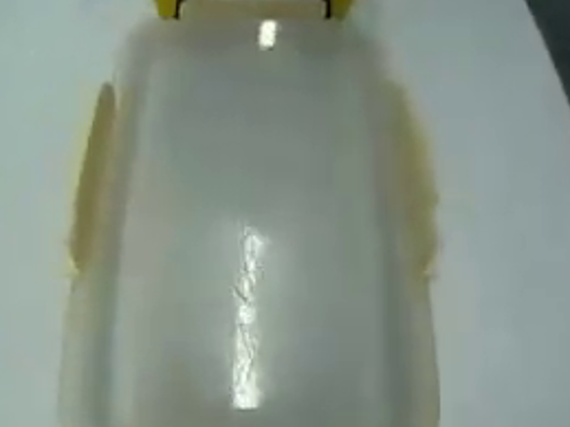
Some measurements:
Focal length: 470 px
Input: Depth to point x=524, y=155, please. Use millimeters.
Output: 188
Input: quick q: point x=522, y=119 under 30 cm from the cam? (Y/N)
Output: Y
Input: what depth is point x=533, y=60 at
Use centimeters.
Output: 21.6
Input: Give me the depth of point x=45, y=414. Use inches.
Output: 5.0
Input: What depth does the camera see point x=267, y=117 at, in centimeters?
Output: 17.0
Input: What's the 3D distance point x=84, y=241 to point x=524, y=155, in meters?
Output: 0.181
